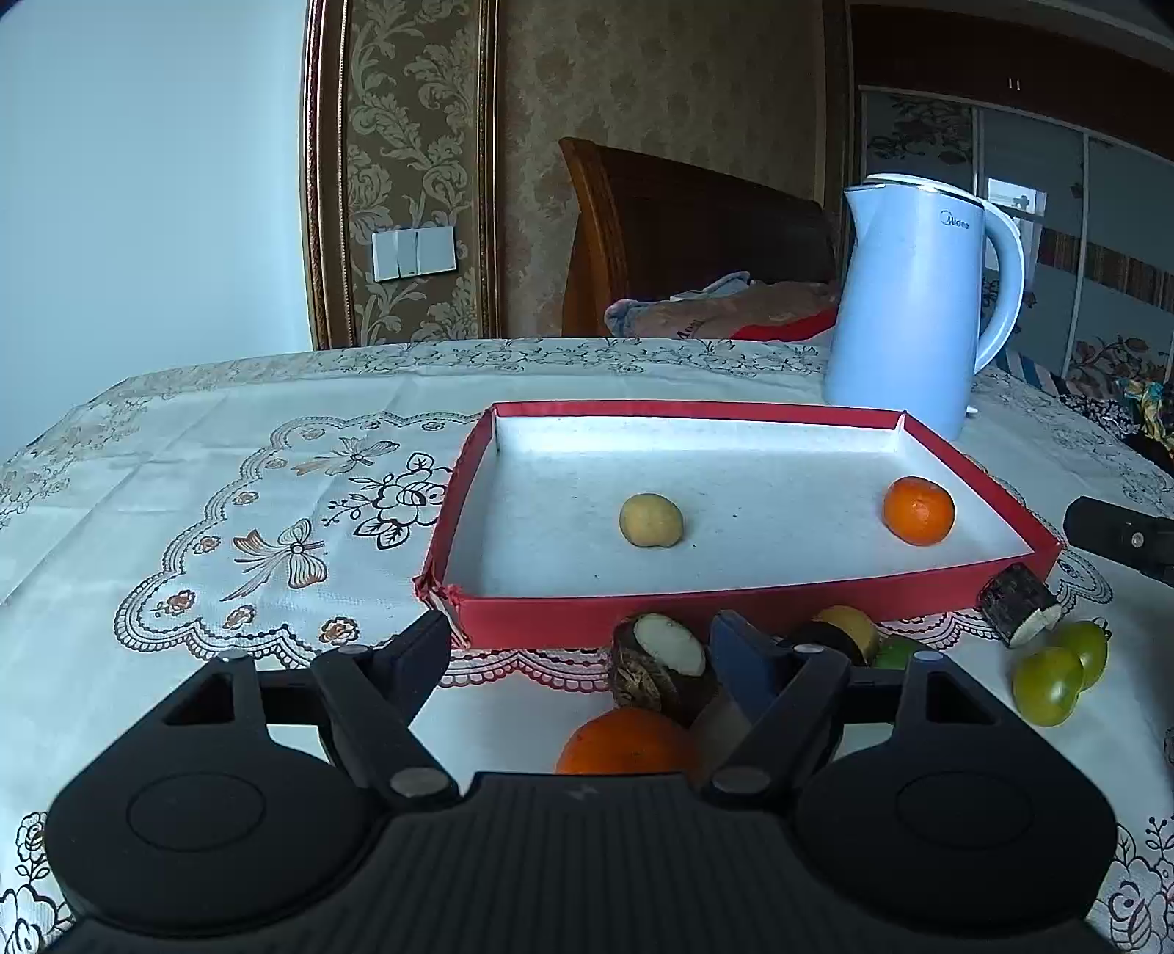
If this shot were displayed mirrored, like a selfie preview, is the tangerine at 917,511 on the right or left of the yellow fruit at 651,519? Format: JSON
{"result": "left"}

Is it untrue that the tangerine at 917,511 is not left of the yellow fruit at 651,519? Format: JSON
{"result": "no"}

